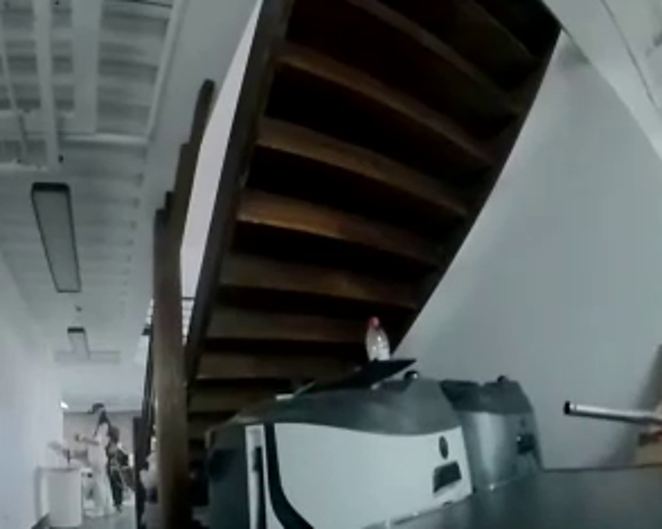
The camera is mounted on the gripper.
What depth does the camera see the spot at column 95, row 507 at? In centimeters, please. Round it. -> 291 cm
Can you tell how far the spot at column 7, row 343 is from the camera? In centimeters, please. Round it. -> 190 cm
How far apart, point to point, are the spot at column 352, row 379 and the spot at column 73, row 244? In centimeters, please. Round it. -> 195 cm
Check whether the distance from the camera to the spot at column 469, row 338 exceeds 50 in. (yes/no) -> yes
